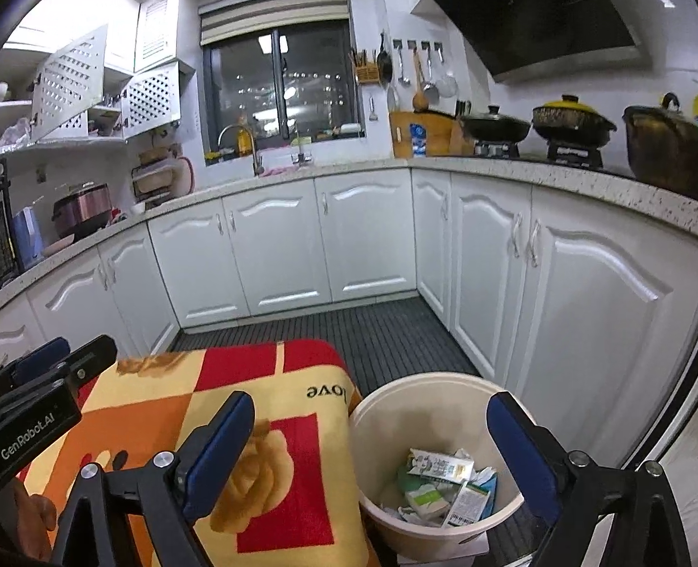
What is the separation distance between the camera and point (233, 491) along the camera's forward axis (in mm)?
224

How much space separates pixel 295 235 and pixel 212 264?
1.517 feet

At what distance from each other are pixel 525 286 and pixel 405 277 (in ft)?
3.199

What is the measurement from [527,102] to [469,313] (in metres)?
1.087

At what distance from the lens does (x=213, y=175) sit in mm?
1781

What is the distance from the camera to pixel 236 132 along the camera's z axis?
5.688ft

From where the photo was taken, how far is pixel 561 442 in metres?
0.499

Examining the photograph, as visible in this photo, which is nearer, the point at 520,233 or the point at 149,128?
the point at 520,233

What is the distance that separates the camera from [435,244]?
4.107 ft

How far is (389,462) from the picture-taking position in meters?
0.460

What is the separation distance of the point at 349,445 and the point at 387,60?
1915 millimetres

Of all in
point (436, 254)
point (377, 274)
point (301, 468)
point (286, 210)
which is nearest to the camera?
point (301, 468)

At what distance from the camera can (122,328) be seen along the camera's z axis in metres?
1.010

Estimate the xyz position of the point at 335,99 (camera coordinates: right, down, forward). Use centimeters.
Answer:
(-10.9, -128.2, 181.7)

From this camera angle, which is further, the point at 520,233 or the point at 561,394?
the point at 520,233

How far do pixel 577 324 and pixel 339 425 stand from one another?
19.32 inches

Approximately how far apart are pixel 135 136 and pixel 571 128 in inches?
83.72

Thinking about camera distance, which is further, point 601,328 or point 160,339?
point 160,339

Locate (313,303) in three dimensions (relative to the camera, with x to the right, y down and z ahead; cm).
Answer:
(-19.0, 10.3, 160.0)

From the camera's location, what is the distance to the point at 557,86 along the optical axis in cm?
84.3

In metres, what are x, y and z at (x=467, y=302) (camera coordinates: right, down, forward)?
(0.418, 0.063, 1.005)

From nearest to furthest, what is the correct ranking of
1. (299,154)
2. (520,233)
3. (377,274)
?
(520,233) → (377,274) → (299,154)

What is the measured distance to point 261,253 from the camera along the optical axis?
57.87 inches
